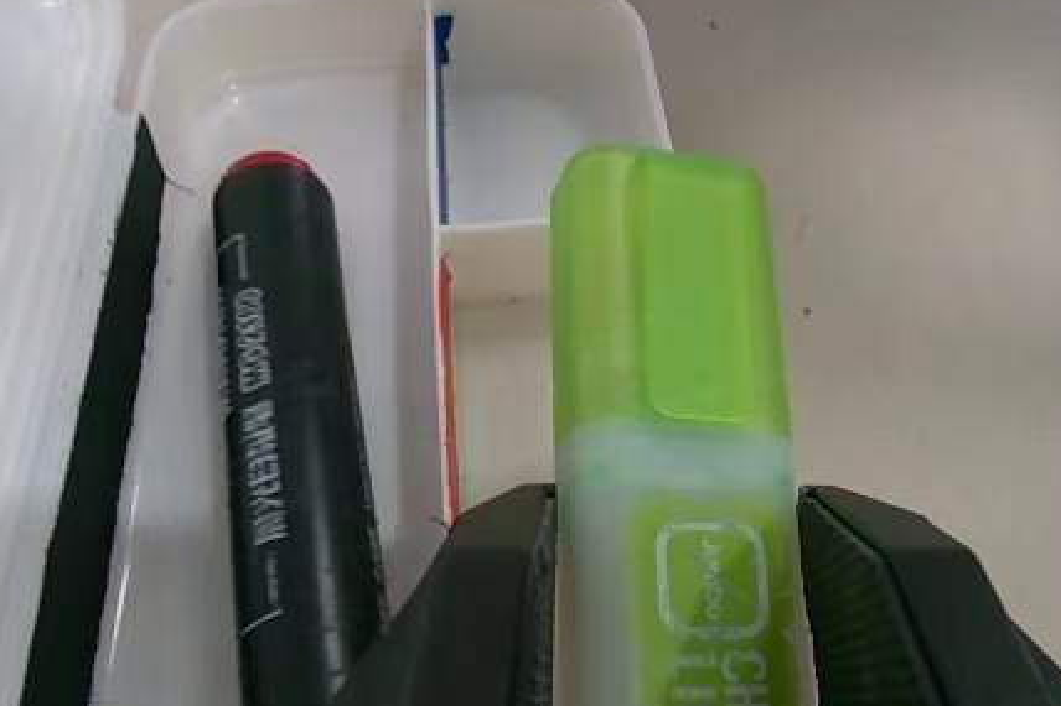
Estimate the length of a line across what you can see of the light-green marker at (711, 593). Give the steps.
Physical size ≈ 2.1 cm
Opposite edges: (566, 601), (796, 589)
Apparent size = √((796 - 566)² + (601 - 589)²) = 230 px
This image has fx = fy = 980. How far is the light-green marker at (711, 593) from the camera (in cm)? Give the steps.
Distance from the camera = focal length · physical size / apparent size = 980 · 2.1 / 230 = 8.9 cm
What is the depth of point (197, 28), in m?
0.181
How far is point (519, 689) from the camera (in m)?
0.066
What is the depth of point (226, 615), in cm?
12.7
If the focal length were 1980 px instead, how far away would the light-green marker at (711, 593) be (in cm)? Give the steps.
Distance from the camera = focal length · physical size / apparent size = 1980 · 2.1 / 230 = 18.1 cm
